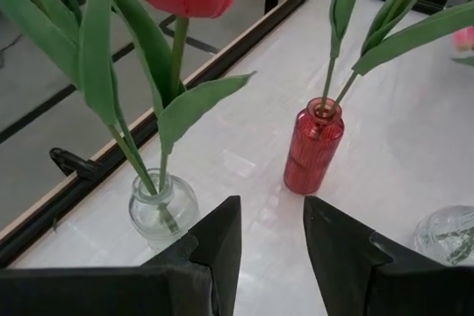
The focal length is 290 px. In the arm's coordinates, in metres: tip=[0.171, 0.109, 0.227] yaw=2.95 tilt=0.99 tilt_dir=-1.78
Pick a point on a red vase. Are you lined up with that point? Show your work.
Red vase: at (313, 147)
Spot straight below the gripper: (252, 313)
Offset right in the image ≈ 0.062 m
Offset up in the image ≈ 0.140 m
Image right, in the arm's axes = (cos(yaw), sin(yaw)) = (cos(2.95), sin(2.95)) = (-0.982, 0.190)
Image up, in the arm's axes = (-sin(yaw), cos(yaw)) = (-0.190, -0.982)
Move = offset right · image right + offset up · image up = 0.062 · (-0.982, 0.190) + 0.140 · (-0.190, -0.982) = (-0.087, -0.126) m
New position = tip + move = (0.171, 0.109) + (-0.087, -0.126) = (0.084, -0.017) m
Length of the move = √((-0.087)² + (-0.126)²) = 0.153 m
Lined up (within 0.02 m)? 0.153 ≥ 0.02, so no
